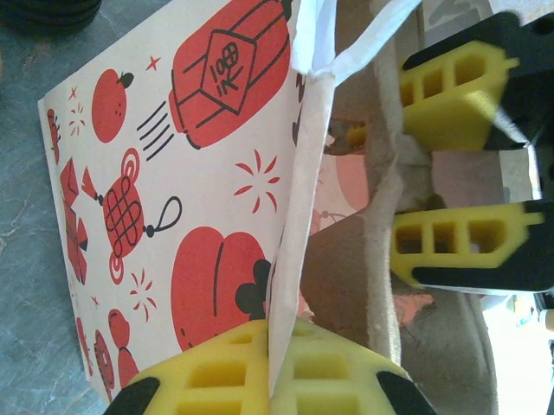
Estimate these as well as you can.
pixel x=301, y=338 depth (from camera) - 7.7 centimeters
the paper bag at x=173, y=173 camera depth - 14.4 centimeters
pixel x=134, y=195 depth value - 16.4 centimeters
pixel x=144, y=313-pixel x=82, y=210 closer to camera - pixel x=144, y=313
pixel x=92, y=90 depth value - 19.0 centimeters
